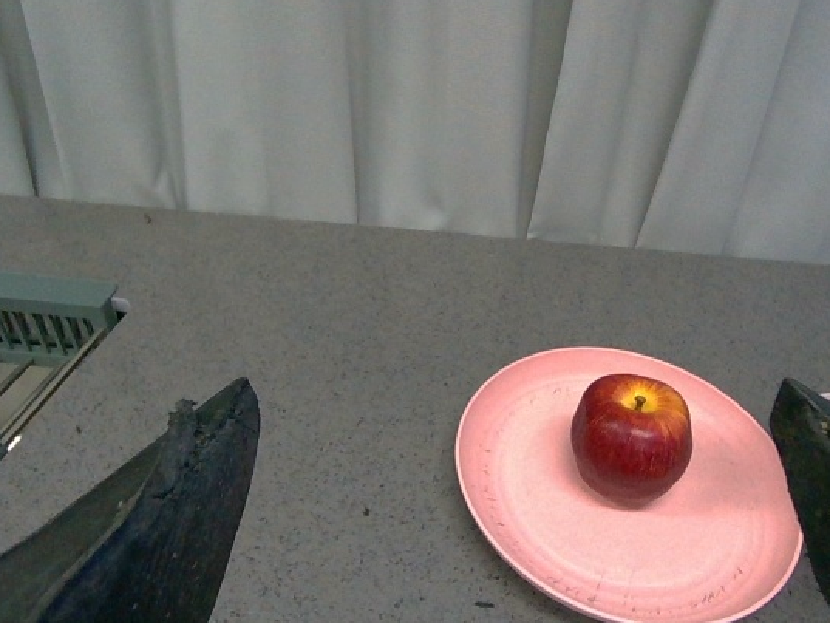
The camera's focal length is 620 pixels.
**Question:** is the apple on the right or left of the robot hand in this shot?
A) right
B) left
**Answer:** A) right

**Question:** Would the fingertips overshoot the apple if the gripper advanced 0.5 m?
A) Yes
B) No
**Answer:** A) Yes

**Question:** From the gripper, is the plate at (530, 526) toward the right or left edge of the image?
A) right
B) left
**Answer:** A) right

